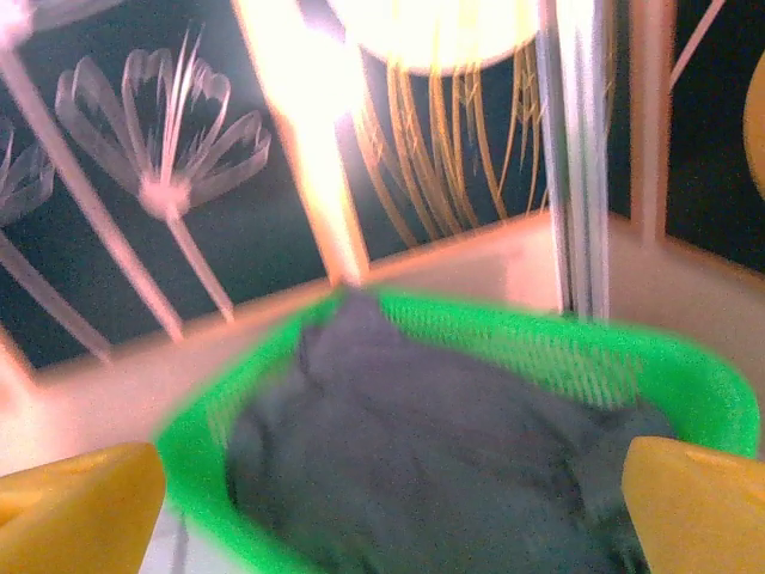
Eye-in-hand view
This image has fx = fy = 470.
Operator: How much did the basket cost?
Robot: Can't tell from the photo
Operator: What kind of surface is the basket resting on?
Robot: A pale, light-coloured surface
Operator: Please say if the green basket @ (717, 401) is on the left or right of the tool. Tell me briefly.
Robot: Right, as far as I can tell.
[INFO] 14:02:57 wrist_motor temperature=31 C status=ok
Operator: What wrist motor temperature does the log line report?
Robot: 31 C
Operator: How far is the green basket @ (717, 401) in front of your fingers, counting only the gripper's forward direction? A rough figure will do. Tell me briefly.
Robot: 156 mm forward.
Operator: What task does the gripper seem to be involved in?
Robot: It seems to be putting a dark cloth into a green basket or taking it out.
